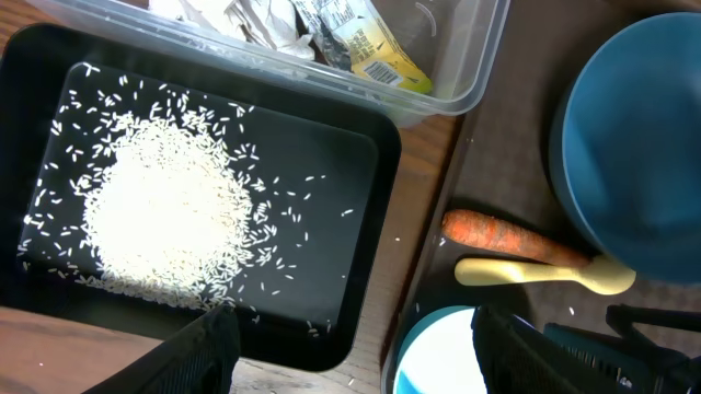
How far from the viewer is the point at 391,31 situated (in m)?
0.292

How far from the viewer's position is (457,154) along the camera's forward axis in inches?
11.59

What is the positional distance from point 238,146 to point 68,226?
14.1cm

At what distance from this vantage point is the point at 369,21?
27.7cm

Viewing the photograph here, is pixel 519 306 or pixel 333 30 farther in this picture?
pixel 519 306

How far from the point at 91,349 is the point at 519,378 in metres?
0.322

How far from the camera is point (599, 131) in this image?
11.87 inches

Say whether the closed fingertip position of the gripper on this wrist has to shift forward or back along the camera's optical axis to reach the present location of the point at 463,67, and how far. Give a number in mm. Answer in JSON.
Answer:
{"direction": "forward", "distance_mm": 129}

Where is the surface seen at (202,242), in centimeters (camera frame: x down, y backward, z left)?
(3.5, -27.4, 11.7)

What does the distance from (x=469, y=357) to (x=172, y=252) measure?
251mm

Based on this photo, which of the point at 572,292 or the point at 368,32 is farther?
the point at 572,292

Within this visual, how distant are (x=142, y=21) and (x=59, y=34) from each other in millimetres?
103

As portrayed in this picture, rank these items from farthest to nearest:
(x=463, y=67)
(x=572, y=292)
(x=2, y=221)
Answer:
(x=572, y=292), (x=2, y=221), (x=463, y=67)

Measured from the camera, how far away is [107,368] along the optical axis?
272 millimetres

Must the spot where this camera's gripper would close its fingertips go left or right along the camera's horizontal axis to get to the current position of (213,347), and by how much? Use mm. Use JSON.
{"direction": "left", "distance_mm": 32}

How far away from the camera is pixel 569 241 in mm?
302

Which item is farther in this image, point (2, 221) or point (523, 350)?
point (2, 221)

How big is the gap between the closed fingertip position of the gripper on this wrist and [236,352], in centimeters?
3.3

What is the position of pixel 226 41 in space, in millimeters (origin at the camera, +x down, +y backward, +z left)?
(-84, -190, 69)

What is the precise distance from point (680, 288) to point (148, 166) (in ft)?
1.508

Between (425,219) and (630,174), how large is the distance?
18.4 cm

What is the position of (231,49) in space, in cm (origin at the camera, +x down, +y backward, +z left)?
(-8.2, -19.8, 6.8)

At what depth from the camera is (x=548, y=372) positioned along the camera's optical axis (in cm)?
6.1

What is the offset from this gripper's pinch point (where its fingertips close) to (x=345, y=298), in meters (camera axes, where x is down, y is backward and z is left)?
(0.046, -0.187, 0.005)

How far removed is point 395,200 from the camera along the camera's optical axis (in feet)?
0.955

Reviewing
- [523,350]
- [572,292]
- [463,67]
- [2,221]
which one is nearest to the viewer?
[523,350]

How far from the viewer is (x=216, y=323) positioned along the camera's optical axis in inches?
3.36
